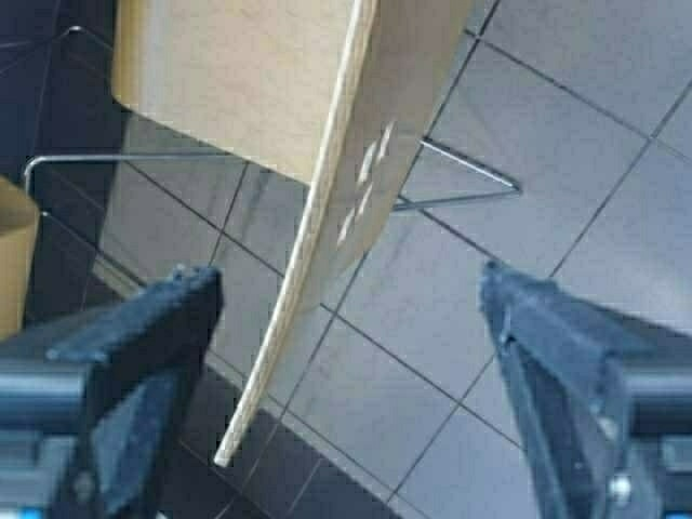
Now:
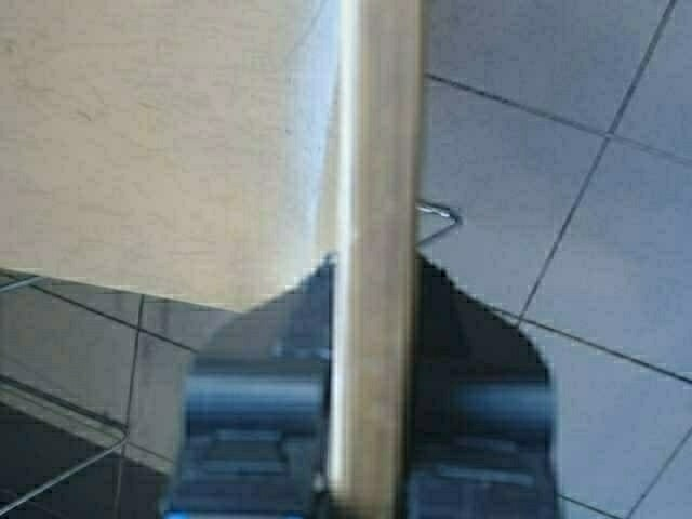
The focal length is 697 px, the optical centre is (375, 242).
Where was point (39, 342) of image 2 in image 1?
[138, 225]
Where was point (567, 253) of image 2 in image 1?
[595, 236]
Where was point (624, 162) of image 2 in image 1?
[659, 165]
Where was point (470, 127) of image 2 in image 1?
[535, 109]
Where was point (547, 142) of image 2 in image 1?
[597, 135]
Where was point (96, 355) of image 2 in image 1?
[182, 246]
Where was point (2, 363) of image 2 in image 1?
[104, 238]
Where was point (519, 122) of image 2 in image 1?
[577, 113]
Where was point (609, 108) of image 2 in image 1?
[655, 115]
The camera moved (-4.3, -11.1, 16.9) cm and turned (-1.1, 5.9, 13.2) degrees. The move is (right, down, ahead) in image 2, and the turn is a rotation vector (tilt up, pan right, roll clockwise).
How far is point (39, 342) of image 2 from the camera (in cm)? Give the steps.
Match in image 1: (138, 225)
Lens distortion: small
Without the rotation = (138, 225) rotated by (1.1, -5.9, -13.2) degrees = (56, 276)
Disparity in y = 276 − 342 = -66 px
Pixels from centre = 276 − 242 = 34 px
Depth = (focal length × move down − pixels from centre × move ahead) ÷ disparity = (697 × (-11.1) − 34 × 16.9) ÷ (-66) = (-7736.7 − 574.6) ÷ (-66) = -8311.3 ÷ (-66) = 125.9 cm
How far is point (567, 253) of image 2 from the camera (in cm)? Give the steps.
Match in image 1: (595, 236)
Lens distortion: small
Without the rotation = (595, 236) rotated by (1.1, -5.9, -13.2) degrees = (511, 182)
Disparity in y = 182 − 253 = -71 px
Pixels from centre = 182 − 242 = -60 px
Depth = (focal length × move down − pixels from centre × move ahead) ÷ disparity = (697 × (-11.1) − (-60) × 16.9) ÷ (-71) = (-7736.7 − (-1014)) ÷ (-71) = -6722.7 ÷ (-71) = 94.7 cm
